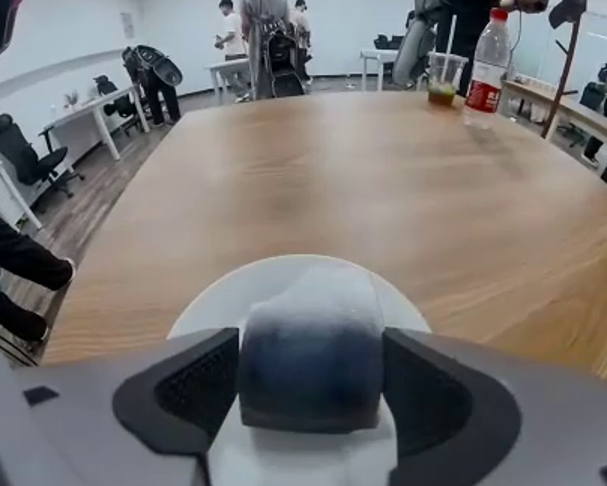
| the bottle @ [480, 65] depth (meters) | 0.291 |
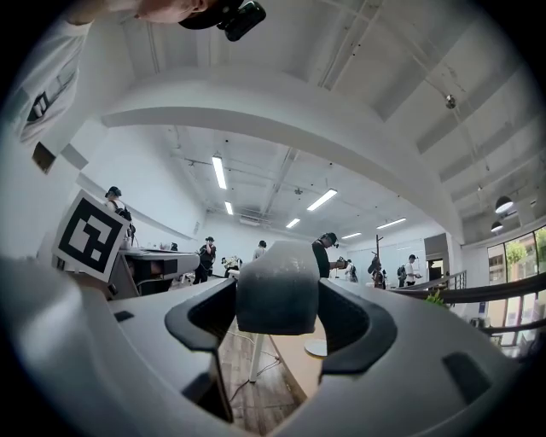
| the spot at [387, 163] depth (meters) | 1.162 |
